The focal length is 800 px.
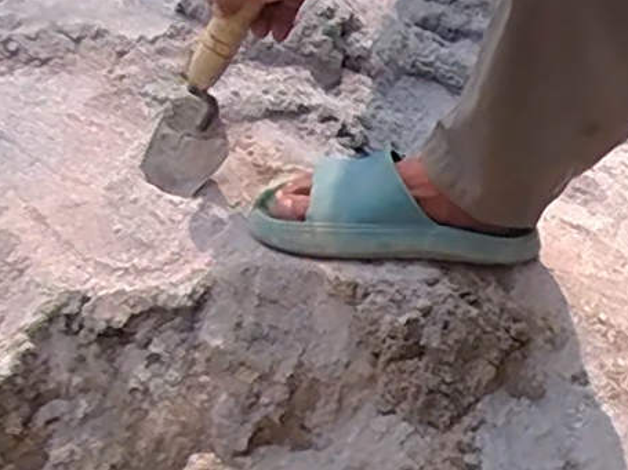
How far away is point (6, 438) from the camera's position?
75.8cm

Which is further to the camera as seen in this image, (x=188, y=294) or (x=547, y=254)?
(x=547, y=254)

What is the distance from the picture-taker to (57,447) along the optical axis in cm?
77.8

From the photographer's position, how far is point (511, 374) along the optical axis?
0.73 m

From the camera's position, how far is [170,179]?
829mm

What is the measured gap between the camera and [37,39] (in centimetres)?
99.9

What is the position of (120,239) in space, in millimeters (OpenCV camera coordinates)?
(-183, 3, 785)

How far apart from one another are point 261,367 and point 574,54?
392 millimetres

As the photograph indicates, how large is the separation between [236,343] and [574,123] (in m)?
0.36

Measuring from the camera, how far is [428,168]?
771mm

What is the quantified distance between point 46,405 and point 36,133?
30.2 cm

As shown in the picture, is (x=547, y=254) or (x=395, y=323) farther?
(x=547, y=254)

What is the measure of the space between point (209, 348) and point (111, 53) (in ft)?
1.34

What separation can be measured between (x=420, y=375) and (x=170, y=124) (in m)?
0.37

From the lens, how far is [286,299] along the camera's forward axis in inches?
29.11

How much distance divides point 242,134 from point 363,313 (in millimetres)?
266

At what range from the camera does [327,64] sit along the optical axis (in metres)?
1.00

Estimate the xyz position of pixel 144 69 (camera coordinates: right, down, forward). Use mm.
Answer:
(-193, -191, 933)

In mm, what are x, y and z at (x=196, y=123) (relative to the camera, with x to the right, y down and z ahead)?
(-117, -113, 813)

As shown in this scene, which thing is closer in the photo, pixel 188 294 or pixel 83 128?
pixel 188 294

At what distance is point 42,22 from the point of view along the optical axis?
1011mm

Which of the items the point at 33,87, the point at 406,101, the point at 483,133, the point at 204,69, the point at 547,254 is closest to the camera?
the point at 483,133

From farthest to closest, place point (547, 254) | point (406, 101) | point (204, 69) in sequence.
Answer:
point (406, 101) → point (547, 254) → point (204, 69)
